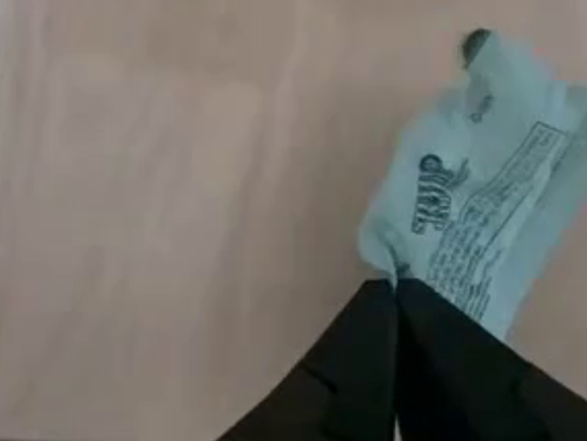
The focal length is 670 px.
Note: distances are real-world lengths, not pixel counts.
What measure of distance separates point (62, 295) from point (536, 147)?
0.283ft

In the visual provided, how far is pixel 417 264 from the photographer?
11.1cm

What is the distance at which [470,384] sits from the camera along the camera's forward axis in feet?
0.226

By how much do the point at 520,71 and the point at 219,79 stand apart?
52 mm

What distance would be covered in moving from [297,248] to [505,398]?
5.9cm

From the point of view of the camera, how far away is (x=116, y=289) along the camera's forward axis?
11.8 centimetres

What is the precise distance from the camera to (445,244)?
0.112 metres

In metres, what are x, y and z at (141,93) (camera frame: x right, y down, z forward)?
(-0.027, -0.023, 0.118)

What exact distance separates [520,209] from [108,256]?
72 millimetres

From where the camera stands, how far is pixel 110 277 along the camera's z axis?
118mm

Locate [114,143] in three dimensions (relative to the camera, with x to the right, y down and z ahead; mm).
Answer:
(-32, -14, 118)

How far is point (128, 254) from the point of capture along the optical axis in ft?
0.389

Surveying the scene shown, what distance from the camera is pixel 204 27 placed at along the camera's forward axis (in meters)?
0.118

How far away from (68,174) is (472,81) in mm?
72

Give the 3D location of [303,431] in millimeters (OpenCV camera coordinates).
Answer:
(1, 19, 61)

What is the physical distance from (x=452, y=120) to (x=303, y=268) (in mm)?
36

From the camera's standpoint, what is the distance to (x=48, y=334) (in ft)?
0.388

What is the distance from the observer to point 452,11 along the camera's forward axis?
0.390ft
